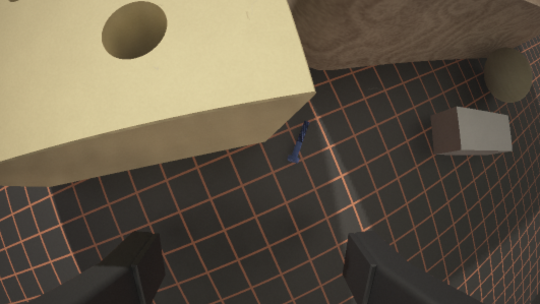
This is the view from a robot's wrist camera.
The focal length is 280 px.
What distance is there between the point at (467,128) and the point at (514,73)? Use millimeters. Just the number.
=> 71
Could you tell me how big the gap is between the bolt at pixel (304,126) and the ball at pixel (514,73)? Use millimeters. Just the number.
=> 151
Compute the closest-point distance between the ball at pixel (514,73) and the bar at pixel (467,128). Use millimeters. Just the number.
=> 18
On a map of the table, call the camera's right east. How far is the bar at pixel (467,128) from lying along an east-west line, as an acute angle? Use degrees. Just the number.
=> 1
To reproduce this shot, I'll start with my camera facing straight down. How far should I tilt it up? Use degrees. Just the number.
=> 12
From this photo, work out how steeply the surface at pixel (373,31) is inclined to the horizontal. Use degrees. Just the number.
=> 90
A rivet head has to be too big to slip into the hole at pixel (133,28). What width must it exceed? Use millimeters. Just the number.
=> 17
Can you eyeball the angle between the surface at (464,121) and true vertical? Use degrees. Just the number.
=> 89
